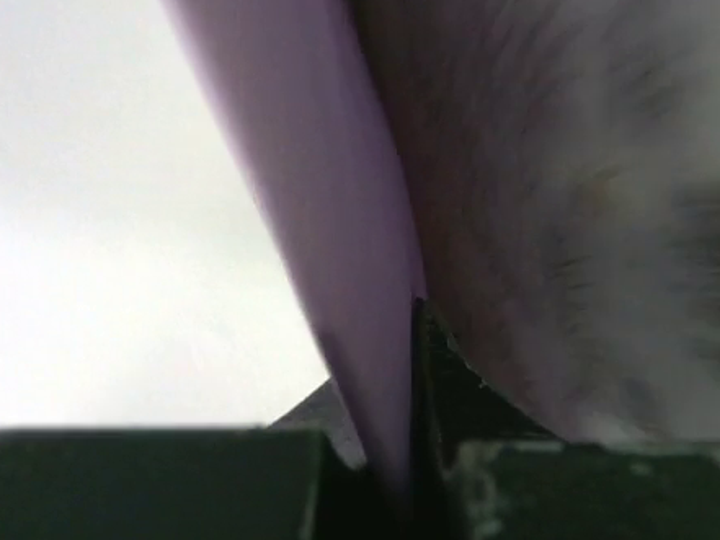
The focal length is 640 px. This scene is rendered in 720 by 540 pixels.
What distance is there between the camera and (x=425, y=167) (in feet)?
0.64

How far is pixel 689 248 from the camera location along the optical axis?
0.10 metres

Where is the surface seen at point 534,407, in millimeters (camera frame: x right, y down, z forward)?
(49, 38, 178)

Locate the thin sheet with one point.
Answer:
(294, 136)

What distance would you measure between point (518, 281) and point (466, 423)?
8.5cm

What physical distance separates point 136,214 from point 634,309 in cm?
46.5

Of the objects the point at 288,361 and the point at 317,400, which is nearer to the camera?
the point at 317,400

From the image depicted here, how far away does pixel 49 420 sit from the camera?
1.742 ft

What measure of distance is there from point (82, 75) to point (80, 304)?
0.573 feet

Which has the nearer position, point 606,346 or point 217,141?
point 606,346

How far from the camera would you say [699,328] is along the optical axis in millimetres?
101

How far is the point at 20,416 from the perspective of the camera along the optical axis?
1.716ft

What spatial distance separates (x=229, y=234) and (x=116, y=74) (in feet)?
0.49

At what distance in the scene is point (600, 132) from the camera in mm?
107

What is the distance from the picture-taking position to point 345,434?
78mm

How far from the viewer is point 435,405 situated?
8.7 cm

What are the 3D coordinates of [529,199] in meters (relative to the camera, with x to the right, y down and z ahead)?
(0.038, -0.016, 0.139)
